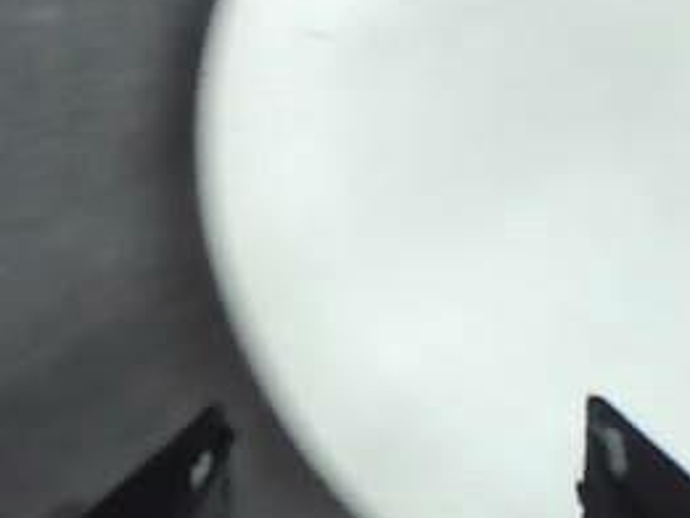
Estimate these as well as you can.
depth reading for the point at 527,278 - 26.1 cm
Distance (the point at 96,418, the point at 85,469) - 1.0 cm
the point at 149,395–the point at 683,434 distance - 11.3 cm
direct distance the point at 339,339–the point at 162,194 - 5.1 cm
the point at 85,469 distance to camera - 24.8 cm
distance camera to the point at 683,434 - 25.7 cm
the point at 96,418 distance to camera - 25.1 cm
